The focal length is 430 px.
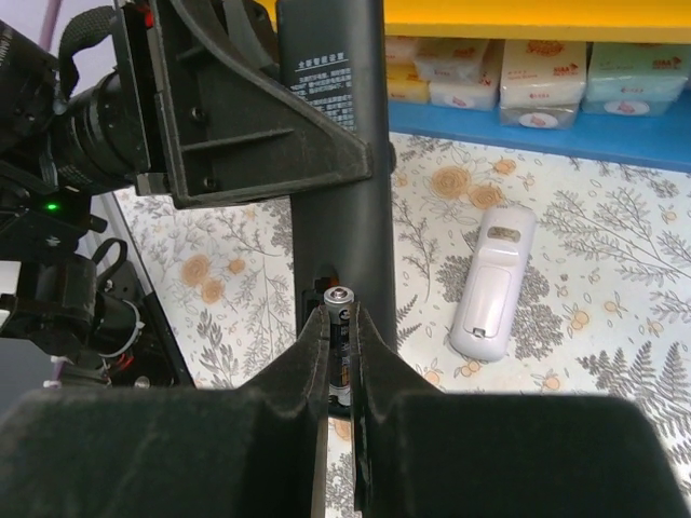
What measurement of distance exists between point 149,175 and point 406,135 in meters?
0.353

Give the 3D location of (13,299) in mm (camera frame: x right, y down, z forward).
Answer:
(-272, 29, 343)

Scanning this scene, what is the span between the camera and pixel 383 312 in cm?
17.5

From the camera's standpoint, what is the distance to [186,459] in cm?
3.1

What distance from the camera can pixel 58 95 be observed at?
216 mm

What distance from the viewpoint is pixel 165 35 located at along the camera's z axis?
171 mm

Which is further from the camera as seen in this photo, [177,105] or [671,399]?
[671,399]

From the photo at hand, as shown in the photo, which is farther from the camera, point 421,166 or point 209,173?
point 421,166

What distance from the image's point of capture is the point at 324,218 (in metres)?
0.173

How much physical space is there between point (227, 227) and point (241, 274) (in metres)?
0.071

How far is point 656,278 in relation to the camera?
33.8cm

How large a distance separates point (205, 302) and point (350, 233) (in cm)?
34.5

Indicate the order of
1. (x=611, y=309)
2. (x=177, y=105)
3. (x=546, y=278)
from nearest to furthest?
(x=177, y=105) → (x=611, y=309) → (x=546, y=278)

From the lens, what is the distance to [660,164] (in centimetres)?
36.8

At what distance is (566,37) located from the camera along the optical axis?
299mm

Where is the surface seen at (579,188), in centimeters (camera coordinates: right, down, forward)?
(21.5, -7.0, 38.9)

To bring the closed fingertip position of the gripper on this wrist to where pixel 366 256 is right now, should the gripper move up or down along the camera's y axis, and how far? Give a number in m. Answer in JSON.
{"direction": "up", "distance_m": 0.022}

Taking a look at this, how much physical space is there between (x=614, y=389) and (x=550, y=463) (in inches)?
13.87

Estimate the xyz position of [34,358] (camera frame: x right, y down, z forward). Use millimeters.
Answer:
(-388, 118, 522)

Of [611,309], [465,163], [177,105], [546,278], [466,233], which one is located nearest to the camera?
[177,105]

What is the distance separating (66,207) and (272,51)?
0.543 feet

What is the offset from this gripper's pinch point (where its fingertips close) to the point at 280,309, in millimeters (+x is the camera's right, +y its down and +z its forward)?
(-66, 28, 289)

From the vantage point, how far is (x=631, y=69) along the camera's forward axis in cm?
34.5

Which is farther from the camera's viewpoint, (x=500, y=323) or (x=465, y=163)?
(x=465, y=163)

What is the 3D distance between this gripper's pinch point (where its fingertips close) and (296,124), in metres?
0.078

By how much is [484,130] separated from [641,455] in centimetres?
44.6

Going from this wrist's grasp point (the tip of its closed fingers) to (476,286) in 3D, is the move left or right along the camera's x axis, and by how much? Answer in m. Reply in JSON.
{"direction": "right", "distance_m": 0.113}
